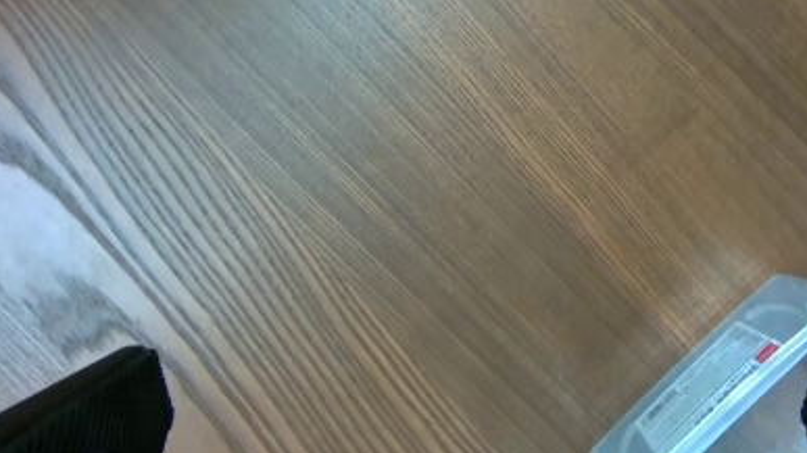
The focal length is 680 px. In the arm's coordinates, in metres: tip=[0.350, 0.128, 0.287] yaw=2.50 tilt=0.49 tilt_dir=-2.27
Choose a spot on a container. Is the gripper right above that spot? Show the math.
Container: pixel (697, 447)
Spot straight below the gripper: (475, 212)
Offset right in the image: about 0.098 m
Offset up in the image: about -0.095 m
Image right, in the arm's axes = (cos(yaw), sin(yaw)) = (cos(2.50), sin(2.50)) = (-0.801, 0.598)
Image up, in the arm's axes = (-sin(yaw), cos(yaw)) = (-0.598, -0.801)
Move = offset right * image right + offset up * image up = 0.098 * (-0.801, 0.598) + (-0.095) * (-0.598, -0.801) = (-0.022, 0.135) m
New position = tip + move = (0.350, 0.128) + (-0.022, 0.135) = (0.328, 0.263) m
Distance to move = sqrt((-0.022)^2 + 0.135^2) = 0.137 m
Lined up (within 0.02 m)? 0.137 >= 0.02, so no
